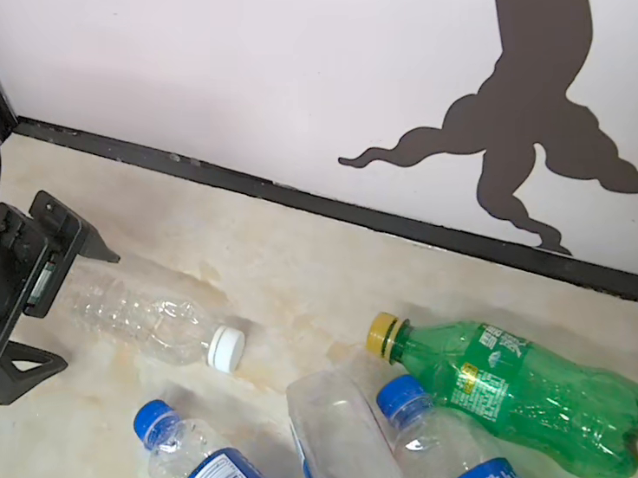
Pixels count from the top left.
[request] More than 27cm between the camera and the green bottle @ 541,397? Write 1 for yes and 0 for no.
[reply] 1
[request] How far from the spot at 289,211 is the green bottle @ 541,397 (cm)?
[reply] About 26.3cm apart.
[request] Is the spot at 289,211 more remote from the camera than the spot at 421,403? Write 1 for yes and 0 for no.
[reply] 1
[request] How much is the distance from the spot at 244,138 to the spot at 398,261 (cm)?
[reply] That's roughly 19.3cm.
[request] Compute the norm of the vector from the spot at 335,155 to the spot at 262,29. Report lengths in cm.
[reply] It's about 12.6cm.
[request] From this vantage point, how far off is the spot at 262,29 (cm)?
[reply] Estimated at 49.6cm.
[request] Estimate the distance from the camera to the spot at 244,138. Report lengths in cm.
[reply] Somewhere near 58.7cm.
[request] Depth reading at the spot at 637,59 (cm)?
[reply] The camera is 42.7cm from the spot at 637,59.
